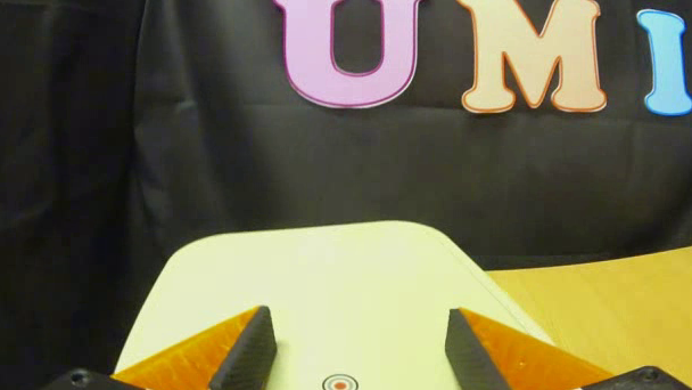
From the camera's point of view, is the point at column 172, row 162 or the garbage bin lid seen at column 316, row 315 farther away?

the point at column 172, row 162

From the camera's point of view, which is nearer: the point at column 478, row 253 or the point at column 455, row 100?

the point at column 455, row 100

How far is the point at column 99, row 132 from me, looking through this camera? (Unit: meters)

0.590 m

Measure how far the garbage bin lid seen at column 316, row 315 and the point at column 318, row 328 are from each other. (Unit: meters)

0.012 m

